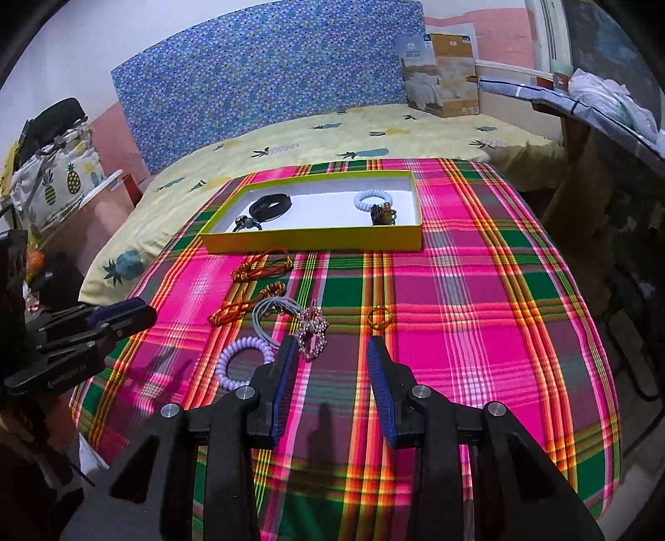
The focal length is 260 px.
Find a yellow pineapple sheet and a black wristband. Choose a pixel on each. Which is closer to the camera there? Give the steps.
Yellow pineapple sheet: at (386, 132), depth ≈ 90.4 cm
Black wristband: at (269, 207), depth ≈ 37.8 cm
Depths: 37.8 < 90.4
Closer: black wristband
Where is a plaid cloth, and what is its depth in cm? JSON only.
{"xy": [493, 320], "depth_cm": 18.6}
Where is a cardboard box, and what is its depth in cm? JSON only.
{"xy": [426, 85], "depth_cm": 106.9}
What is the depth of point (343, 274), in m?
0.255
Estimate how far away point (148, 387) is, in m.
0.185
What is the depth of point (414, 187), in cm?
31.1
